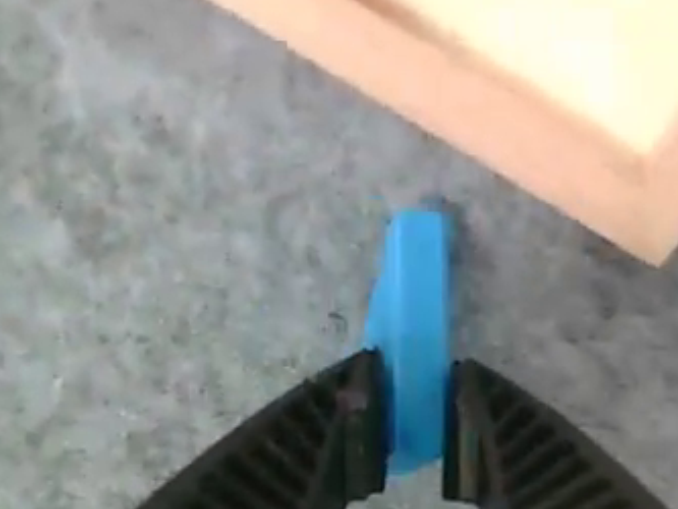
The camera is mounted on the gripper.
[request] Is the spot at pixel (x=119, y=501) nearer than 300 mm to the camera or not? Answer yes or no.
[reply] yes
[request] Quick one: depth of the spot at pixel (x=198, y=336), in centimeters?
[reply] 14.8 cm
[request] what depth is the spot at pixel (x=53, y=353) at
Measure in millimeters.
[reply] 151 mm
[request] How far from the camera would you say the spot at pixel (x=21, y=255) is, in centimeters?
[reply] 14.6 cm
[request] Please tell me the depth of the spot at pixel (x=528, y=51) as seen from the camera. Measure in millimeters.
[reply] 127 mm
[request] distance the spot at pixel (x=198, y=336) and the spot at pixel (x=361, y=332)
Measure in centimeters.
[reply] 2.5 cm
